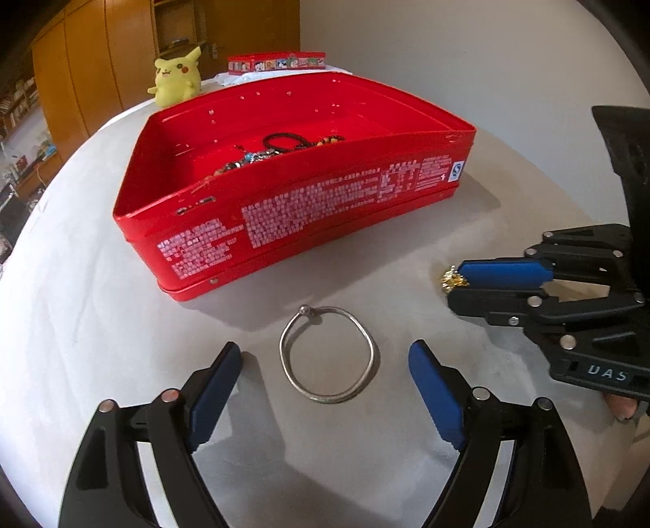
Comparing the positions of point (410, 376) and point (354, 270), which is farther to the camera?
point (354, 270)

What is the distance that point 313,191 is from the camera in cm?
12.0

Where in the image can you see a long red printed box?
[276, 63]

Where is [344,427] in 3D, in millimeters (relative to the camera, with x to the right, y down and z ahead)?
(8, 66, 94)

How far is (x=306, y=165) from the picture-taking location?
10.7 centimetres

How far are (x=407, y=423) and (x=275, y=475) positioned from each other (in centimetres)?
6.3

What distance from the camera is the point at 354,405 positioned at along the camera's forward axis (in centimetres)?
10.0

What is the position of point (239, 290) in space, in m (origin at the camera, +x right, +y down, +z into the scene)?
(-0.048, 0.008, 0.135)

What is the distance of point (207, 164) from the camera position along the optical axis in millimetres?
225

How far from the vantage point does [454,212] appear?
7.10 inches

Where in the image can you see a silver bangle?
[327, 353]

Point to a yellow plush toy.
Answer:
(177, 81)

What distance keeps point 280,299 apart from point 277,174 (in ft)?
0.213

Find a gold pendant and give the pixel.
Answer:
(451,279)

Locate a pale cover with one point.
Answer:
[81, 325]

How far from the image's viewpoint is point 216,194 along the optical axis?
0.309ft

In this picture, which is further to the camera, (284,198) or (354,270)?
(354,270)

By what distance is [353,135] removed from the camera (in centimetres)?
26.2

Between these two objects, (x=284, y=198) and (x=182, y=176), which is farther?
(x=182, y=176)

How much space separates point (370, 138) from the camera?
11.1 cm

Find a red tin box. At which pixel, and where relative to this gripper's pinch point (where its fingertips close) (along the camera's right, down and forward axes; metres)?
[309,219], offset (-0.008, -0.066, 0.004)

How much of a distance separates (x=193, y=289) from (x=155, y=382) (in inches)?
2.25

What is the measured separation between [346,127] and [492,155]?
0.705 feet
